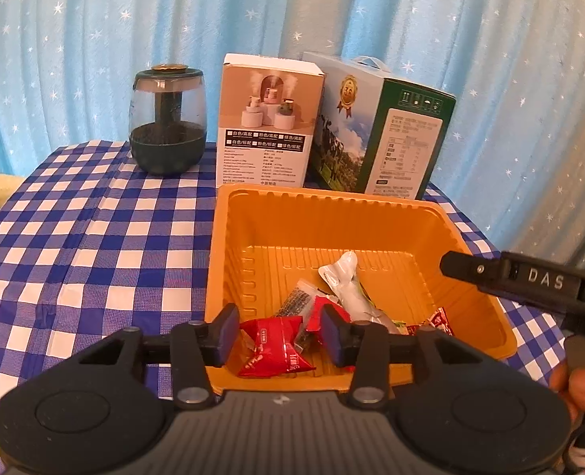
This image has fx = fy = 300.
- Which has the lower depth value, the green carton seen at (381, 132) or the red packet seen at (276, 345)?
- The red packet
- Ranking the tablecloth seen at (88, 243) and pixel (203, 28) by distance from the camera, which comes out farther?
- Pixel (203, 28)
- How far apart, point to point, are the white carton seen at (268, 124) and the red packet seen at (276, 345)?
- About 29.5 cm
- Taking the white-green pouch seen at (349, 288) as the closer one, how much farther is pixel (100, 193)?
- About 8.8 cm
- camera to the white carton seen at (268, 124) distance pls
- About 38.1 cm
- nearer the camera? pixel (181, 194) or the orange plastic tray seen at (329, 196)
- The orange plastic tray seen at (329, 196)
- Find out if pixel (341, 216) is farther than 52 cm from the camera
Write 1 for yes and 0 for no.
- 0
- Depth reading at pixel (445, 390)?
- About 5.7 cm
